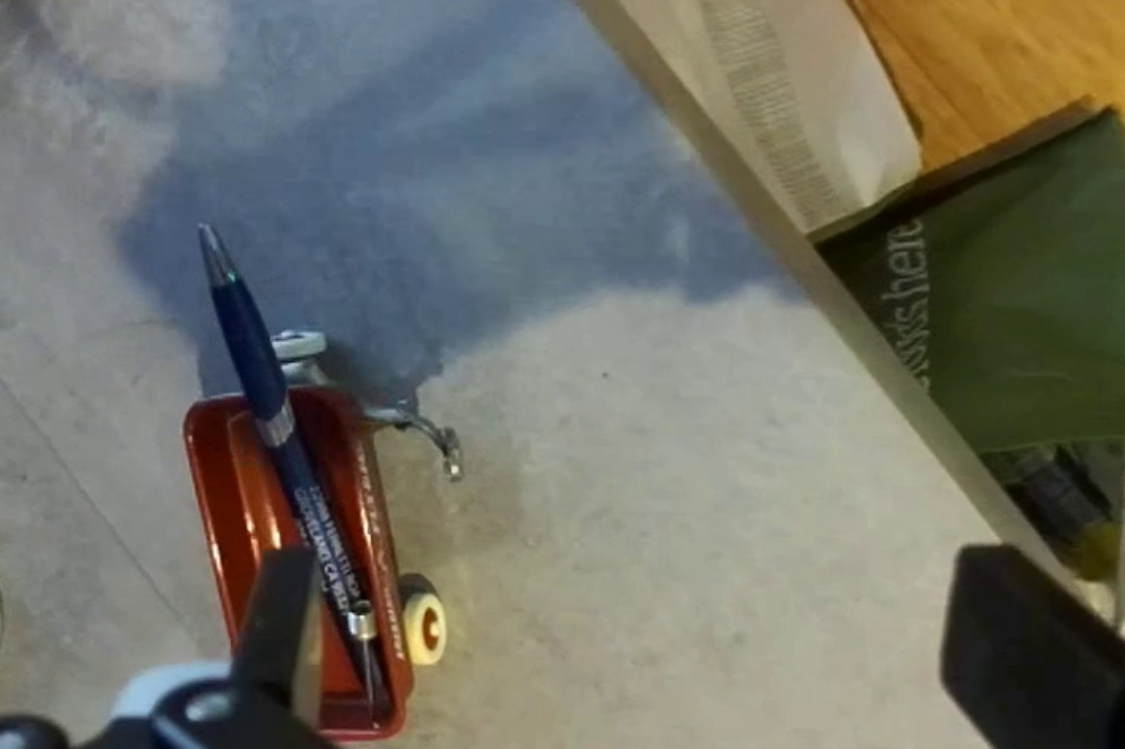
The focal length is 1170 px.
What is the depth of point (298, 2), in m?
0.322
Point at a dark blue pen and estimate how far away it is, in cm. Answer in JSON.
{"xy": [250, 347], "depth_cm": 29.3}
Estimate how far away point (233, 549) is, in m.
0.325
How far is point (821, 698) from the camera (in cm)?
31.2
